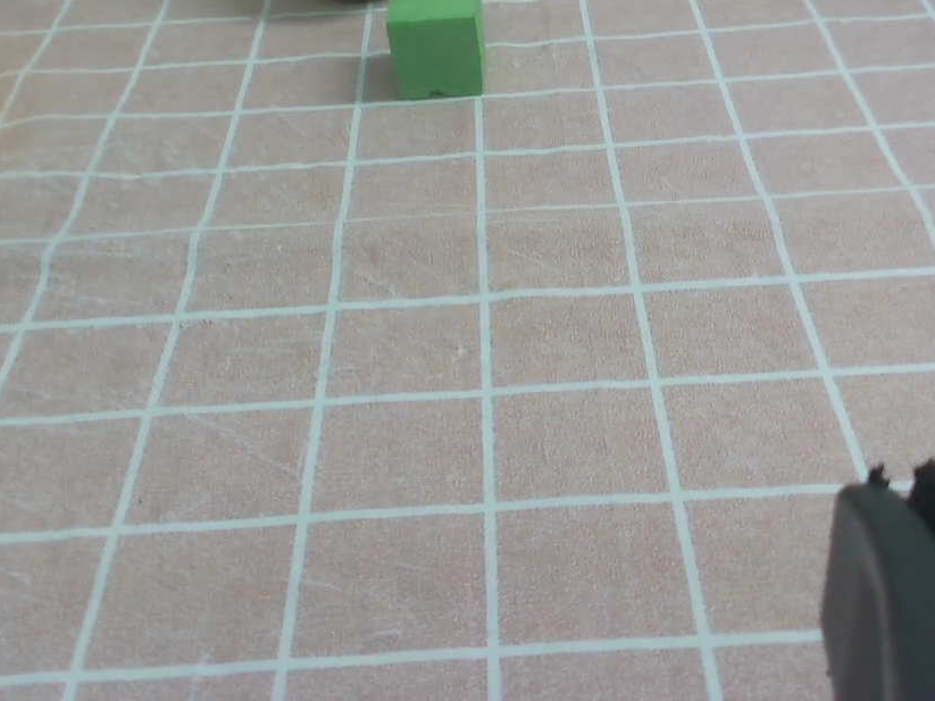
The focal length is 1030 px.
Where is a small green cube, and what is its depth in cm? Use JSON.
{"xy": [434, 36], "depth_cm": 40.4}
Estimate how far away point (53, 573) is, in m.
0.268
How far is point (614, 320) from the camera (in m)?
0.326
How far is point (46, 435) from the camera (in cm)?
30.2
